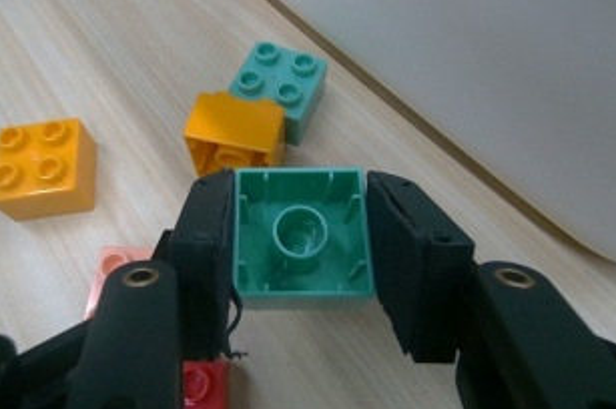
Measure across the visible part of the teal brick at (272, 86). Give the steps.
Real size ≈ 3.2 cm
Edges: (240, 72), (315, 105)
Size in pixels = √((315 - 240)² + (105 - 72)²) = 82 px
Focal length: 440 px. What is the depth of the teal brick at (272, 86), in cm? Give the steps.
Depth = focal length × real size / size in pixels = 440 × 3.2 / 82 = 17.2 cm
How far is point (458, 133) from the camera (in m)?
0.158
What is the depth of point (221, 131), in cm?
14.6
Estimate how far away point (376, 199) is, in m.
0.094
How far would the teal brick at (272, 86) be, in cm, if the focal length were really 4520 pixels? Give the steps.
Depth = focal length × real size / size in pixels = 4520 × 3.2 / 82 = 176.4 cm
